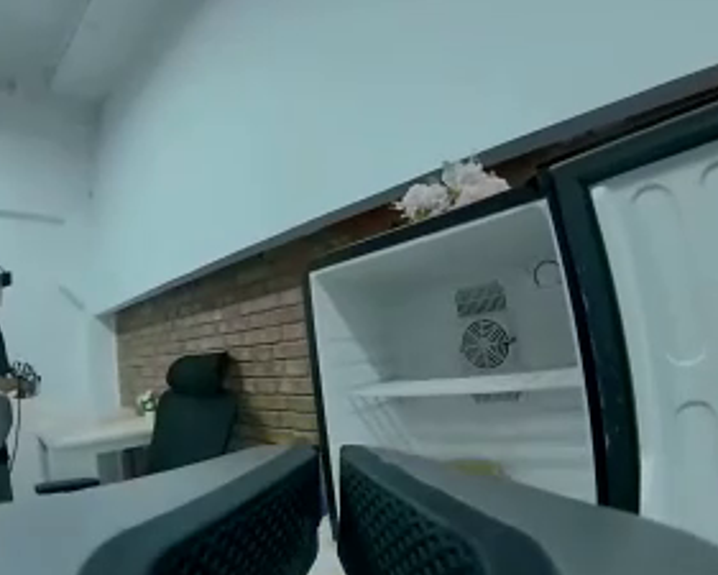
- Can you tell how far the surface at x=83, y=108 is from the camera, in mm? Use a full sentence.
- The surface at x=83, y=108 is at a depth of 2656 mm.
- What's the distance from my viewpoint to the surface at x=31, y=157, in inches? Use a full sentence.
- Relative to the camera, the surface at x=31, y=157 sits at a depth of 92 in.
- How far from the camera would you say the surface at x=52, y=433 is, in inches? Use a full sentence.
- The camera sees the surface at x=52, y=433 at a depth of 61 in.
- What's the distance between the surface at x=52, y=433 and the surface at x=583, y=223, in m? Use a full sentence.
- Between the surface at x=52, y=433 and the surface at x=583, y=223, the distance is 2.28 m.
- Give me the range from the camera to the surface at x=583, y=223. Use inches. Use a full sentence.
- Looking through the camera, the surface at x=583, y=223 is about 13 in away.
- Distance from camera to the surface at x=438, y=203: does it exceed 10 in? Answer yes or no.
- yes
